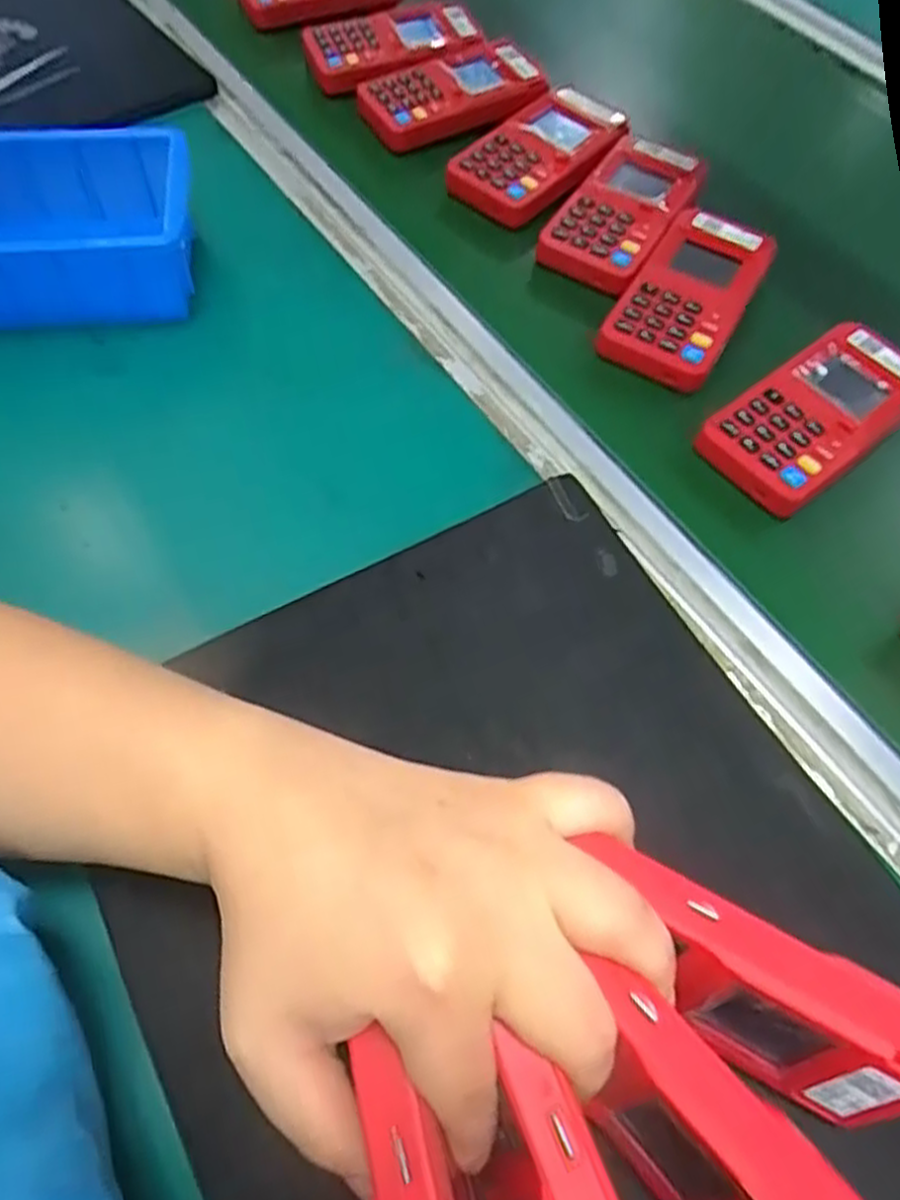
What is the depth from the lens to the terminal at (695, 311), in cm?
41.5
